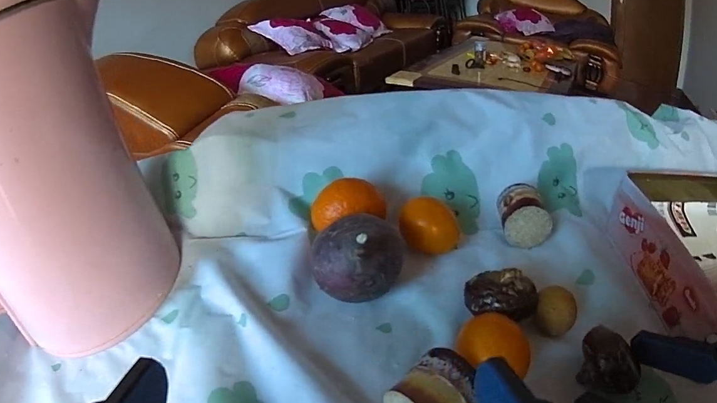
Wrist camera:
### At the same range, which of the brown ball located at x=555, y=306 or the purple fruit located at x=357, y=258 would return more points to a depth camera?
the purple fruit

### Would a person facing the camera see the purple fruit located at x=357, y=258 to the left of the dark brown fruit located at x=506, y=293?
no

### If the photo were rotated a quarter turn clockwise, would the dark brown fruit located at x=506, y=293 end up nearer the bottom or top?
bottom

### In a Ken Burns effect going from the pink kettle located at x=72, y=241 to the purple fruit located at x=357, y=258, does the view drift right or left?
right

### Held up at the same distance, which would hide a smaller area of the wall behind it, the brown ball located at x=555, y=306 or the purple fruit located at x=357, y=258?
the brown ball

